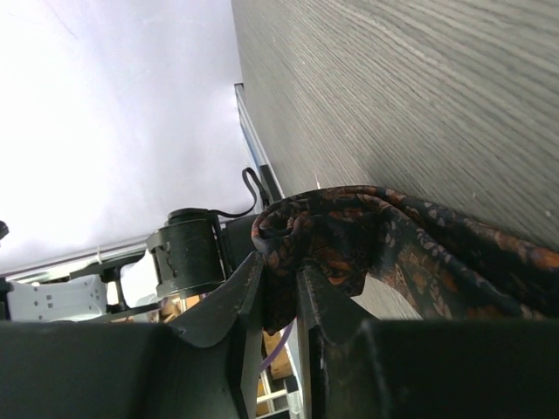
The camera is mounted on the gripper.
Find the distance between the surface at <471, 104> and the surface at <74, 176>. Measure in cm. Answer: ~69.4 centimeters
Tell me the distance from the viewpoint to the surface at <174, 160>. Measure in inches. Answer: That's 27.1 inches.
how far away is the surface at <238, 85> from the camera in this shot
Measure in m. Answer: Roughly 0.621 meters.
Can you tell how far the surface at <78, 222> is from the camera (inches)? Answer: It's roughly 28.5 inches from the lens.
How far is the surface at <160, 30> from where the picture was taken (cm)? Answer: 54.0 centimeters from the camera.
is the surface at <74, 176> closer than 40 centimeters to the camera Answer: Nope
